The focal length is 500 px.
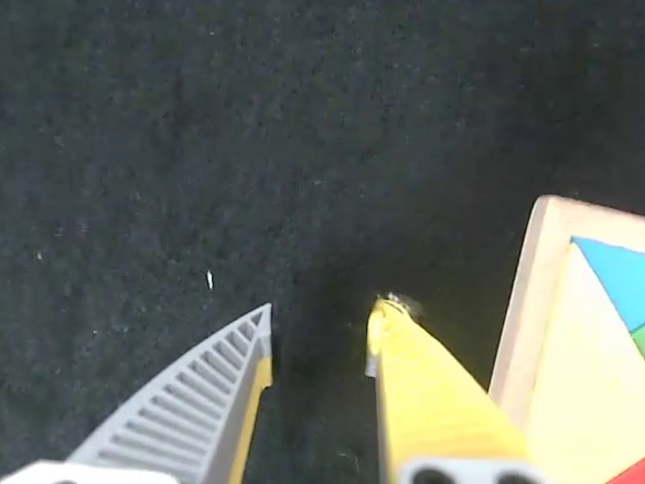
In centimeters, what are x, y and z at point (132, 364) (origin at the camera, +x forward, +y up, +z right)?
(14.3, -3.5, -5.5)

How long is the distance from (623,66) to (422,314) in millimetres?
96

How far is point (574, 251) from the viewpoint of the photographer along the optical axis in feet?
0.497

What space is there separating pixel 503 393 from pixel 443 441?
7.6 cm

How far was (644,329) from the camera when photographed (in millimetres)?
153

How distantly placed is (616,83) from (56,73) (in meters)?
0.164

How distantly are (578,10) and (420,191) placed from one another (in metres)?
0.072

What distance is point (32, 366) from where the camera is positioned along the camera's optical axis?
0.141 m

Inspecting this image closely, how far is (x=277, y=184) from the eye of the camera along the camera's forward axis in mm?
145

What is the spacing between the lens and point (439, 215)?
0.494ft

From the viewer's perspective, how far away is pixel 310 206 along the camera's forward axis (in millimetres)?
146

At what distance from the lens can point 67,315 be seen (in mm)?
141

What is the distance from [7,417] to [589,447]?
0.562 feet

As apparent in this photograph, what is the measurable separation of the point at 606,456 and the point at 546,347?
0.039m

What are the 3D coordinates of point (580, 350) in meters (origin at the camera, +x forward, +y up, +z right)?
(0.152, -0.032, 0.076)

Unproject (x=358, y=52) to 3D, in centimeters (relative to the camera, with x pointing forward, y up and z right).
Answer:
(14.7, 5.5, 1.1)

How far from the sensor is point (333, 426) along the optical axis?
15.0 cm

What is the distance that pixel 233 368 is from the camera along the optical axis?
0.104 m
